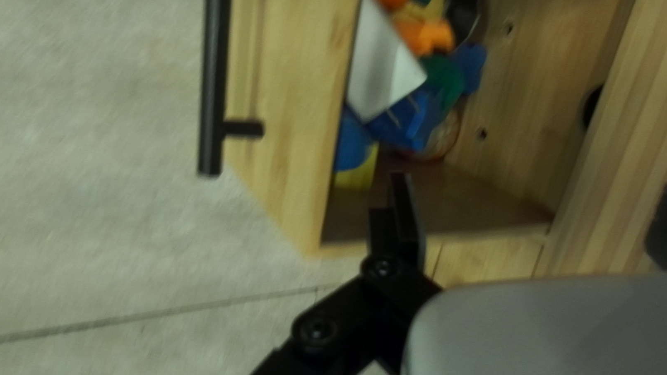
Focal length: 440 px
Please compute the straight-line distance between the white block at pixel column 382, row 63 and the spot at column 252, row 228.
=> about 0.175 meters
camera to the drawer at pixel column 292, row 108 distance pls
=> about 0.198 meters
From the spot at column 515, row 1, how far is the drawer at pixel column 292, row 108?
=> about 0.200 meters
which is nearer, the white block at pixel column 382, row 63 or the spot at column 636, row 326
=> the spot at column 636, row 326
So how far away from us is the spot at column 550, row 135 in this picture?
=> about 0.279 meters
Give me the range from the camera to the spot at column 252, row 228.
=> about 0.345 meters
